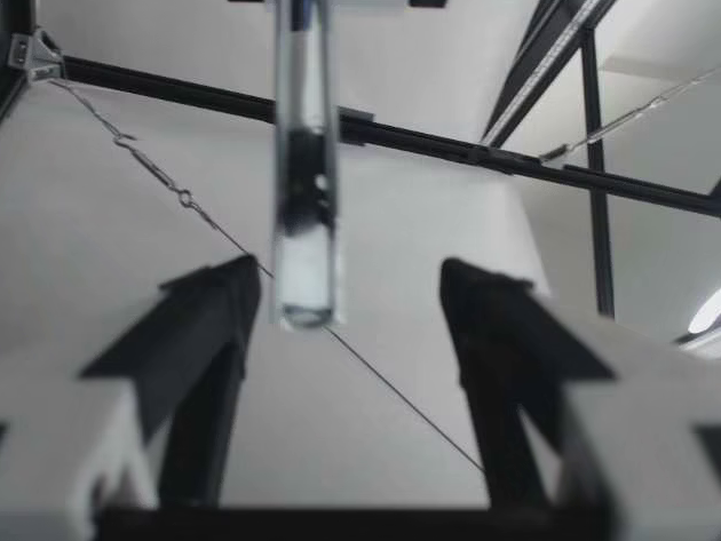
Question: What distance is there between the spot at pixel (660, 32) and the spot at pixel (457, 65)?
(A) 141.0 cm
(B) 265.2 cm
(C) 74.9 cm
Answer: C

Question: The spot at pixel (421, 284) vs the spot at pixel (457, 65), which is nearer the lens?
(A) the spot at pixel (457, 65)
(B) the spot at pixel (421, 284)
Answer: B

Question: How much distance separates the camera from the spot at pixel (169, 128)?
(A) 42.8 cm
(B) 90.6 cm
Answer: B

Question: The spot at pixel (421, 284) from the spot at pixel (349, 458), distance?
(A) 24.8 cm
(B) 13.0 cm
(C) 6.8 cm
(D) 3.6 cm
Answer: A

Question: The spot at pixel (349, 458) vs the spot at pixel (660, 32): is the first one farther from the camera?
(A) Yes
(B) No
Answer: B

